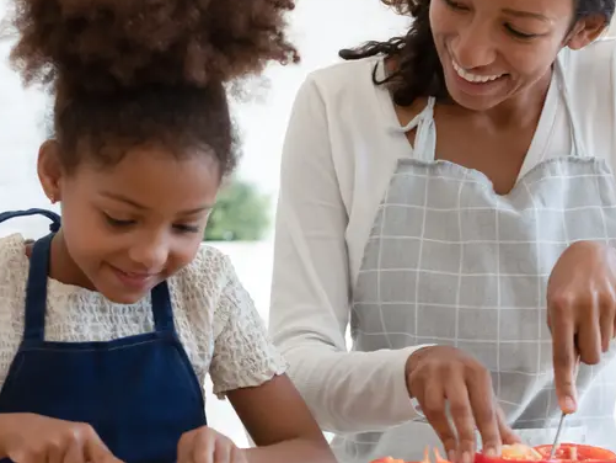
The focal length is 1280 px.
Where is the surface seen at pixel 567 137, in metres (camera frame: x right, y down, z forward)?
(0.33, -0.12, 1.62)

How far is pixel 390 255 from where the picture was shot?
5.18ft

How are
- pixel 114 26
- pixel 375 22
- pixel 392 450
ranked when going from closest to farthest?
pixel 114 26 → pixel 392 450 → pixel 375 22

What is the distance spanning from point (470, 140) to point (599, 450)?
1.57 feet

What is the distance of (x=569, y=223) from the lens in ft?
5.20

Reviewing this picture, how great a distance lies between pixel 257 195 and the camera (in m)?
3.10

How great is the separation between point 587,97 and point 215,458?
2.45 feet

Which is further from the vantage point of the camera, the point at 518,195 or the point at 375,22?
the point at 375,22

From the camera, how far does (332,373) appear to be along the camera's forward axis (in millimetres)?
1462

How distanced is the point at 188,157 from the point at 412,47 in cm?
53

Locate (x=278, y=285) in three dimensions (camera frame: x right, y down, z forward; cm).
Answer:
(-4, 7, 159)

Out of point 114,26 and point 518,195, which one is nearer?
point 114,26

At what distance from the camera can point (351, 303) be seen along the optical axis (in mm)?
1630

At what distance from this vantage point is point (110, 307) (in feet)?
4.27

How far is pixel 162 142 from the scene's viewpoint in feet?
3.94

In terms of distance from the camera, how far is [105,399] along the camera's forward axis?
126 centimetres

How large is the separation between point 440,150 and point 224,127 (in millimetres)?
423

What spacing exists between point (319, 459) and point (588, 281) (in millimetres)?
324

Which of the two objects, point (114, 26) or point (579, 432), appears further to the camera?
point (579, 432)

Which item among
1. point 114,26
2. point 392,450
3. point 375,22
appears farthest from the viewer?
point 375,22

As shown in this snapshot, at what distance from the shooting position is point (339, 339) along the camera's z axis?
157cm

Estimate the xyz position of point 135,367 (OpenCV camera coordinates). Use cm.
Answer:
(-17, 14, 128)

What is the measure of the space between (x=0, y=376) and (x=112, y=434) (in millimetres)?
123
